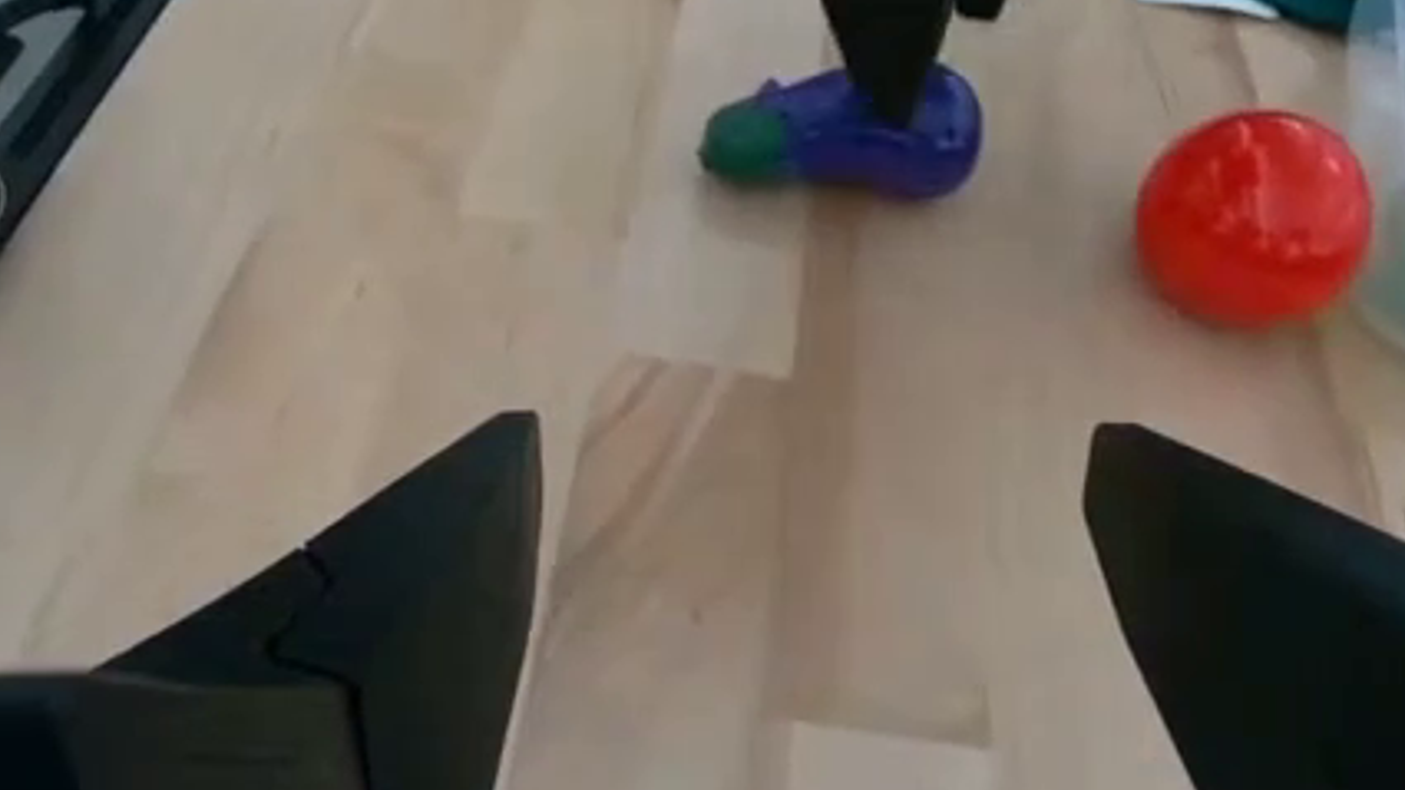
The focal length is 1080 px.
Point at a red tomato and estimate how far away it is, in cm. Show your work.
Pixel: (1254, 213)
Endpoints: (1252, 110), (1252, 328)
Span in the image = 328 - 110 = 218 px
Physical span ≈ 5.4 cm
Depth = focal length * physical span / span in the image = 1080 * 5.4 / 218 = 26.8 cm
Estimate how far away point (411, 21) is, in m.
0.32
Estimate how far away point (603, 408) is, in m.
0.25
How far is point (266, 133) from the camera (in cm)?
29.2
